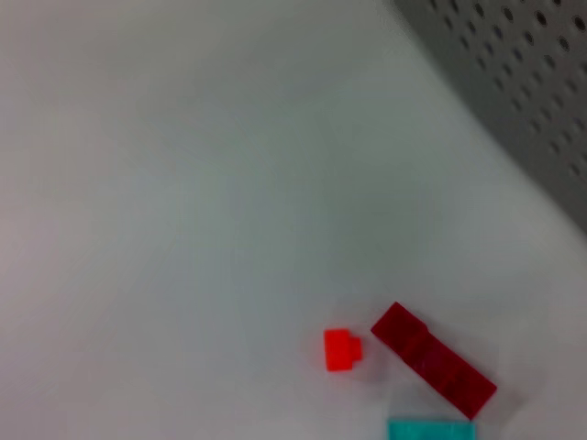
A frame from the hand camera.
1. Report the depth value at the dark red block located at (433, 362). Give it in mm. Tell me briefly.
Maybe 222 millimeters.
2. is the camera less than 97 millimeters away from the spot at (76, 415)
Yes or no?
No.
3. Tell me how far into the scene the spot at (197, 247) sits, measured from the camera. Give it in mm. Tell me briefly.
The spot at (197, 247) sits about 240 millimeters away.
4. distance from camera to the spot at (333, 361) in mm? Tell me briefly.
The depth is 221 millimeters.
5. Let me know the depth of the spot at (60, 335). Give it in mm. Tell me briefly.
234 millimeters, roughly.
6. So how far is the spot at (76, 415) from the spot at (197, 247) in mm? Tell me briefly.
Looks like 83 millimeters.
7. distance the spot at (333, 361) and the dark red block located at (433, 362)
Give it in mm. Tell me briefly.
The distance is about 40 millimeters.
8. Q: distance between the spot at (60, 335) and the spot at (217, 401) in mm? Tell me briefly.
About 72 millimeters apart.
